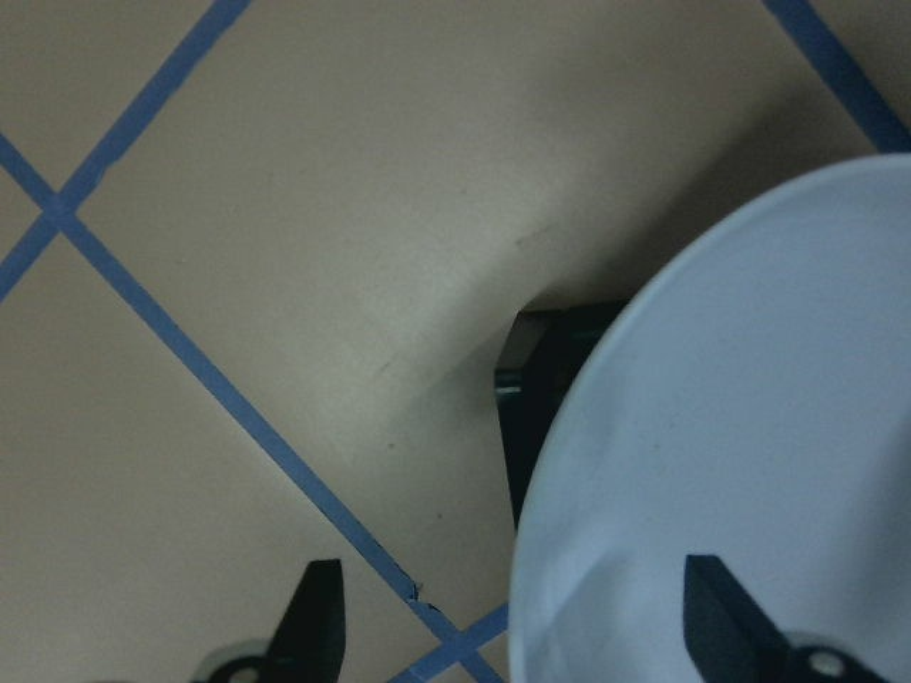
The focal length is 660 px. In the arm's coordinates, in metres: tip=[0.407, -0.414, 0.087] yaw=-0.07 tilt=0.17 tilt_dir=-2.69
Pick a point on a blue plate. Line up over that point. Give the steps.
Blue plate: at (742, 427)
Where the gripper would land: (510, 580)
Offset right in the picture ≈ 0.061 m
Offset up in the picture ≈ 0.026 m
Picture right, in the arm's axes = (cos(yaw), sin(yaw)) = (cos(-0.07), sin(-0.07)) = (0.998, -0.070)
Picture up, in the arm's axes = (-sin(yaw), cos(yaw)) = (0.070, 0.998)
Move = offset right · picture right + offset up · picture up = 0.061 · (0.998, -0.070) + 0.026 · (0.070, 0.998) = (0.063, 0.022) m
New position = tip + move = (0.407, -0.414) + (0.063, 0.022) = (0.470, -0.392) m
Length of the move = √(0.063² + 0.022²) = 0.067 m
Already lined up (within 0.02 m)? 0.067 ≥ 0.02, so no
